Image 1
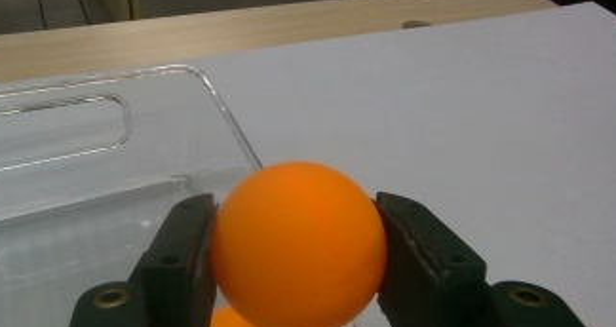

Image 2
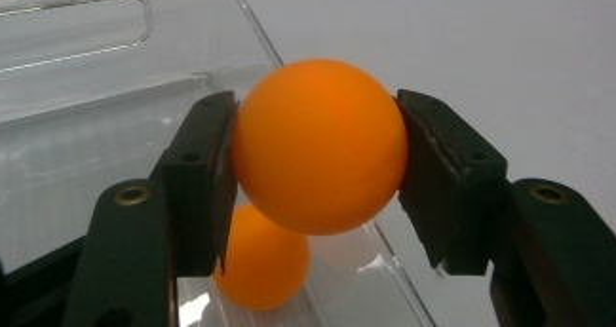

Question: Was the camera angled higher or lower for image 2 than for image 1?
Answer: Lower

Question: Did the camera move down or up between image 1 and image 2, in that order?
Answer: Down

